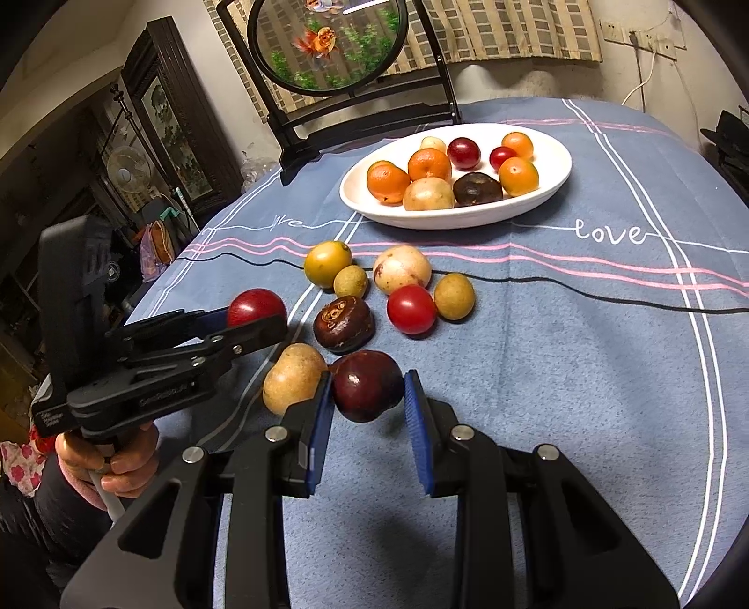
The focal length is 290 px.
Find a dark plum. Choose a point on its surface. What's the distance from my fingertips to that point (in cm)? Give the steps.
Where the fingertips would meet: at (373, 385), depth ≈ 12.9 cm
Dark plum: at (368, 384), depth ≈ 10.7 cm
Ahead = object depth - fingertip depth = 10.7 - 12.9 = -2.2 cm
Right of the fingertips ≈ -0.2 cm
Down from the fingertips ≈ -0.6 cm
Distance = √(ahead² + right² + down²) = √((-2.2)² + (-0.2)² + (-0.6)²) = 2.3 cm
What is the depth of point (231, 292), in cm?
29.6
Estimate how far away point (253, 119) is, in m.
1.201
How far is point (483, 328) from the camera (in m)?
0.165
